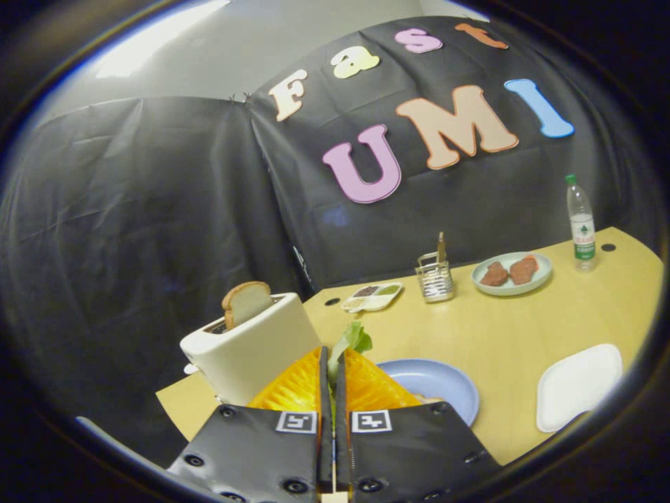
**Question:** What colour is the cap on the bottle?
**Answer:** The bottle cap is green.

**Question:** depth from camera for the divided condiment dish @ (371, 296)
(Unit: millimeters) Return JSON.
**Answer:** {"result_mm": 644}

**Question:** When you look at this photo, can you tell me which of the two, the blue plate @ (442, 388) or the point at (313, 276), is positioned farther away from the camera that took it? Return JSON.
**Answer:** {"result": "point at (313, 276)"}

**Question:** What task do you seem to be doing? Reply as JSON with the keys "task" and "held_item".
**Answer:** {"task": "preparing food, possibly assembling a sandwich", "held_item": "a green leafy item"}

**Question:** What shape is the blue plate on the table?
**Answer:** The blue plate is round.

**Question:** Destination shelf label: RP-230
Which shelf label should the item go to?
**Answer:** Shelf label RP-230

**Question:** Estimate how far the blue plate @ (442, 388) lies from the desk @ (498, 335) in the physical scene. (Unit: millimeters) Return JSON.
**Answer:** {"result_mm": 155}

